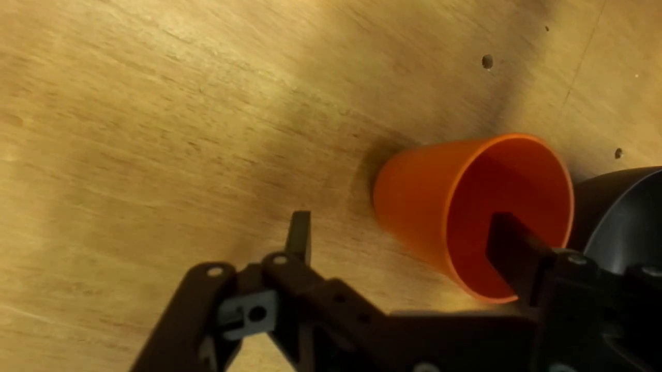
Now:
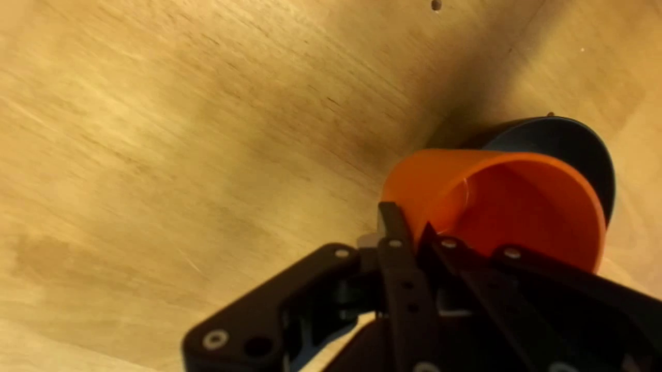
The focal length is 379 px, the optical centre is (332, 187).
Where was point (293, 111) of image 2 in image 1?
[351, 218]
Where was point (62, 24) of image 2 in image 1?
[53, 182]
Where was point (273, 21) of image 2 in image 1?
[314, 120]
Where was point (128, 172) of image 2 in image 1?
hidden
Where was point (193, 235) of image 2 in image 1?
out of view
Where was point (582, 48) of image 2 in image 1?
[636, 75]
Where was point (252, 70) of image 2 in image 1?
[297, 182]
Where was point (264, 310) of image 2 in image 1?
on the gripper
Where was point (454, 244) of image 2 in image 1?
on the gripper
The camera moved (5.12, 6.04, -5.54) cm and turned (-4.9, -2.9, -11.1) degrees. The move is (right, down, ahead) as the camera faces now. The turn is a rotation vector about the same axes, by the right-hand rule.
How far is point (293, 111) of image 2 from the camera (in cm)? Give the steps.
Same point in image 1: (351, 218)
Lens distortion: small
With the camera's turn undone = (351, 218) rotated by (4.9, 2.9, 11.1) degrees = (367, 191)
Disparity in y = 191 - 111 = 80 px
Pixels from centre = 191 - 187 = 4 px
Depth = (focal length * move down - pixels from centre * move ahead) / disparity = (379 * 6.04 - 4 * (-5.54)) / 80 = (2289.16 - (-22.16)) / 80 = 2311.32 / 80 = 28.9 cm
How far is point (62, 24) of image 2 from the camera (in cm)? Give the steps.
Same point in image 1: (53, 182)
Lens distortion: small
With the camera's turn undone = (53, 182) rotated by (4.9, 2.9, 11.1) degrees = (88, 100)
Disparity in y = 100 - 24 = 76 px
Pixels from centre = 100 - 187 = -87 px
Depth = (focal length * move down - pixels from centre * move ahead) / disparity = (379 * 6.04 - (-87) * (-5.54)) / 76 = (2289.16 - 481.98) / 76 = 1807.18 / 76 = 23.8 cm
